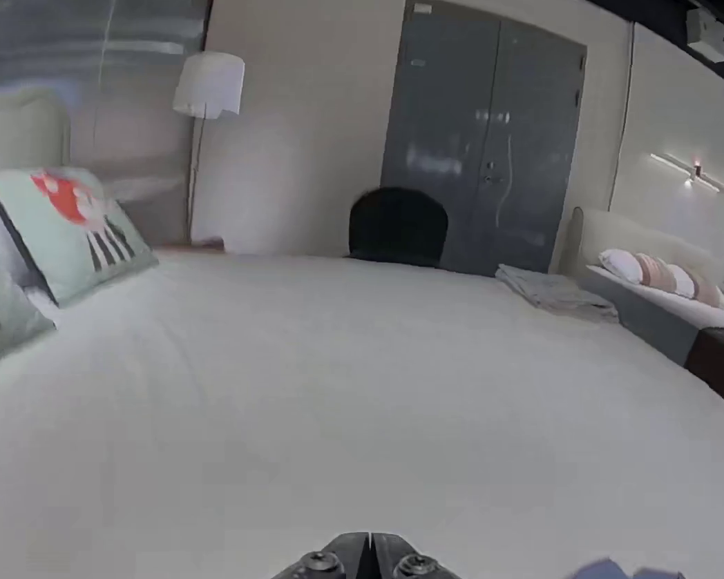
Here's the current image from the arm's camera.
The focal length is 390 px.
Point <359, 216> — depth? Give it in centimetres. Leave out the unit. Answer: 194.6
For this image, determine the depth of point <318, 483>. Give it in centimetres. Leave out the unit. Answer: 31.6
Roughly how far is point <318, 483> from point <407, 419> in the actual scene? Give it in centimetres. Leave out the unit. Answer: 15.0
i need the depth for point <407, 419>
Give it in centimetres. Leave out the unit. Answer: 43.3
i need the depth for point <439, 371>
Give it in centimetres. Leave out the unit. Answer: 56.8
